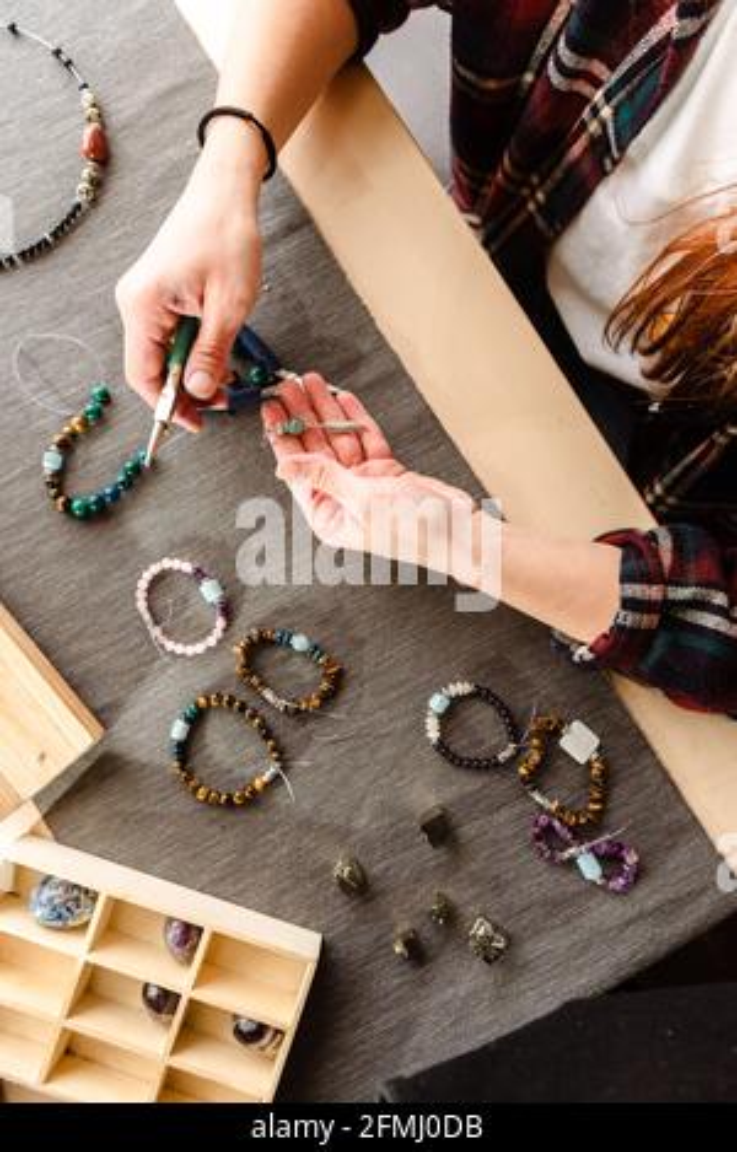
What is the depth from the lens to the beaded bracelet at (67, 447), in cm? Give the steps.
Edges: (102, 385), (79, 521)
Physical size across the line of sight ≈ 12.6 cm
Size in pixels = √((102 − 79)² + (521 − 385)²) = 138 px
Focal length ≈ 1230 px
Distance from the camera = focal length × physical size / size in pixels = 1230 × 12.6 / 138 = 112.3 cm
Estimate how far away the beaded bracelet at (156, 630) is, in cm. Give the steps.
Edges: (181, 558), (181, 658)
Physical size across the line of sight ≈ 9.0 cm
Size in pixels = 658 − 558 = 100 px
Distance from the camera = focal length × physical size / size in pixels = 1230 × 9.0 / 100 = 110.7 cm
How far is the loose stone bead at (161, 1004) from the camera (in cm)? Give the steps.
Edges: (141, 992), (178, 1005)
Physical size across the line of sight ≈ 3.5 cm
Size in pixels = √((178 − 141)² + (1005 − 992)²) = 39 px
Distance from the camera = focal length × physical size / size in pixels = 1230 × 3.5 / 39 = 110.4 cm
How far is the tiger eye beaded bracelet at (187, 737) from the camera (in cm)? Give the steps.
Edges: (226, 691), (226, 808)
Physical size across the line of sight ≈ 10.4 cm
Size in pixels = 808 − 691 = 117 px
Distance from the camera = focal length × physical size / size in pixels = 1230 × 10.4 / 117 = 109.3 cm
